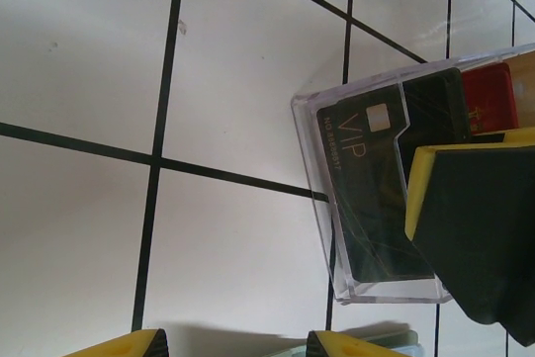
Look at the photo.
(1) If you push the red card at x=489, y=94 sideways from its left side, as seen from the camera, does it move away from the gripper or toward the gripper?
Solution: Away from the gripper
(2) In a mirror-image copy of the picture, is the red card at x=489, y=94 farther right than the dark VIP card at x=359, y=127?
Solution: No
(3) Assuming x increases rightward, does the dark VIP card at x=359, y=127 have a larger x-coordinate than the image's centre pixel?
Solution: Yes
